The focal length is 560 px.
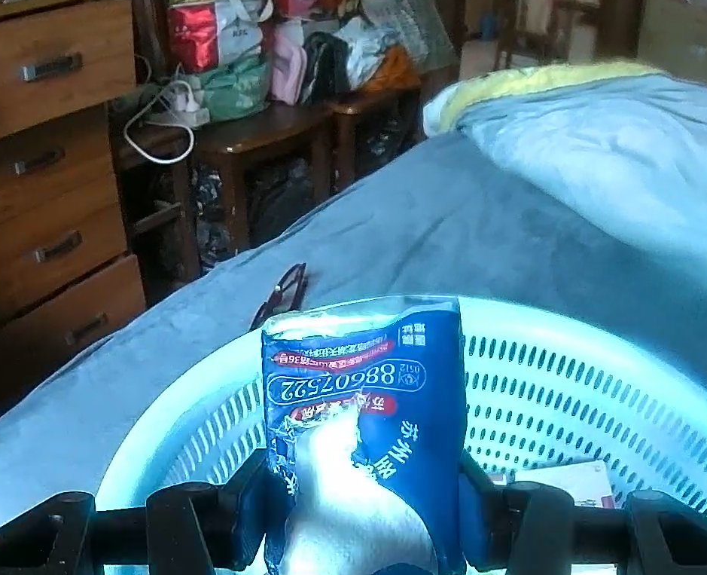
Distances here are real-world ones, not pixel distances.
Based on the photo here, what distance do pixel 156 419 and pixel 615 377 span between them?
296 mm

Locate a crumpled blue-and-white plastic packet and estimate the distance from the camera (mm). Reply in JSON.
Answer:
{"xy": [363, 444], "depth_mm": 119}

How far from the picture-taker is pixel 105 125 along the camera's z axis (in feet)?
3.548

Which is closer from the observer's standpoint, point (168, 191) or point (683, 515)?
point (683, 515)

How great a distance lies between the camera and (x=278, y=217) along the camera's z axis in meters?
1.613

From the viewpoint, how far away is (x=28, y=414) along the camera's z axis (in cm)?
43.4

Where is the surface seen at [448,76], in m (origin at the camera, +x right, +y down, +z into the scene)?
(0.365, -0.828, 2.077)

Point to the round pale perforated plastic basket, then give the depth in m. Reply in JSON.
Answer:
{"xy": [615, 391], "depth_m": 0.359}

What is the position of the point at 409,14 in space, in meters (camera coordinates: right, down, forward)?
(0.201, -1.023, 1.929)

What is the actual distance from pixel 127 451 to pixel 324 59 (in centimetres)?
154.8

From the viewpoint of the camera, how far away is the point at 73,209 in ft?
3.559

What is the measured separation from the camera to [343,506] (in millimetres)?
116

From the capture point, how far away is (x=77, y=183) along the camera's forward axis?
1072mm

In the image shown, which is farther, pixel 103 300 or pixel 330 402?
pixel 103 300

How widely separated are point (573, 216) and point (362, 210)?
31.7cm

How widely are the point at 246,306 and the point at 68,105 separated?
61.5cm

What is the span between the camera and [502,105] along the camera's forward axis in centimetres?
98.8

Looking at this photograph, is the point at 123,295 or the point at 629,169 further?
the point at 123,295

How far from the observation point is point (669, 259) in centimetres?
67.6
